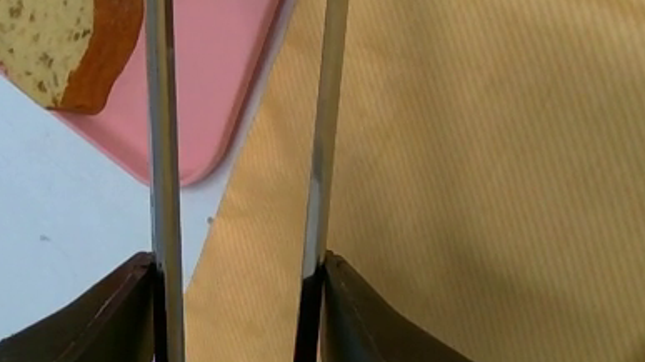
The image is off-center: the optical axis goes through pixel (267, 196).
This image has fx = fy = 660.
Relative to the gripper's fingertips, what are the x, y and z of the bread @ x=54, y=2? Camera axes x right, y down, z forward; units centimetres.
(-8.6, -10.0, 13.1)

